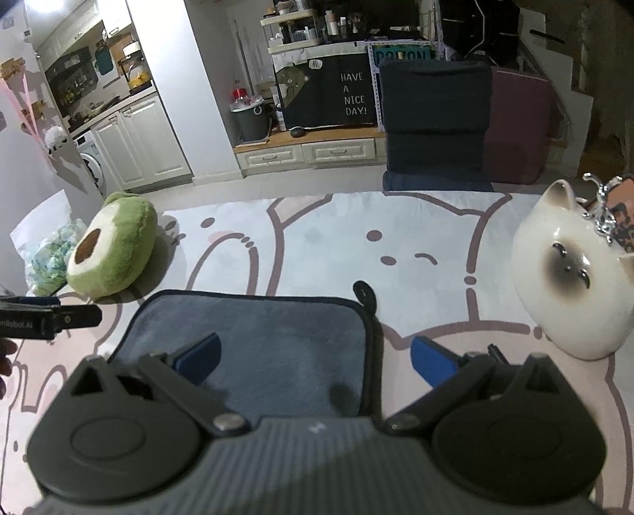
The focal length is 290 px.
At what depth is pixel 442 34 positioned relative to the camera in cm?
110.2

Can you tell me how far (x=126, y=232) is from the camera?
13.06 inches

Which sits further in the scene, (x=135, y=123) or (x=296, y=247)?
(x=135, y=123)

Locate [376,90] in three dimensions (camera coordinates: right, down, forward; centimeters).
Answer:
(35.3, -106.3, 149.9)

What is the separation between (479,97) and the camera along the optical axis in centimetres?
72.4

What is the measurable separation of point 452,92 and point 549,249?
0.792 m

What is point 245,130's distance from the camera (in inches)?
73.39

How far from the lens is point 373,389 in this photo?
0.744 ft

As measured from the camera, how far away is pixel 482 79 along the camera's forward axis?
0.679 metres

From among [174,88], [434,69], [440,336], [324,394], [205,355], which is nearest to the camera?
[205,355]

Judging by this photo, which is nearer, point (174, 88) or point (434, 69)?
point (434, 69)

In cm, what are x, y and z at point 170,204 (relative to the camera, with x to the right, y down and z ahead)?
(-114.4, -51.3, 207.6)

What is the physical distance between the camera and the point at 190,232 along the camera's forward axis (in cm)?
43.1

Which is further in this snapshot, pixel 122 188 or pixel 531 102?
pixel 122 188

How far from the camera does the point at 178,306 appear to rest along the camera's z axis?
324 millimetres

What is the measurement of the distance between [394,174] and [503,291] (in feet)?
2.669

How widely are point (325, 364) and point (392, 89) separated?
844 mm

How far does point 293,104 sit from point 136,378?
197.4 cm

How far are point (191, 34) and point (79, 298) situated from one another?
1.766m

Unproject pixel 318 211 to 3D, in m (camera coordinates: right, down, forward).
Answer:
(0.002, -0.080, 0.403)

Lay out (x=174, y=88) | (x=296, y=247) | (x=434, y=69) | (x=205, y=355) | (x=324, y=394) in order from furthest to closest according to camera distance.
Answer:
(x=174, y=88)
(x=434, y=69)
(x=296, y=247)
(x=324, y=394)
(x=205, y=355)

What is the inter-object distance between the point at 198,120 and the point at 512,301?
2.101 m

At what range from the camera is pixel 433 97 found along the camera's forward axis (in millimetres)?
757
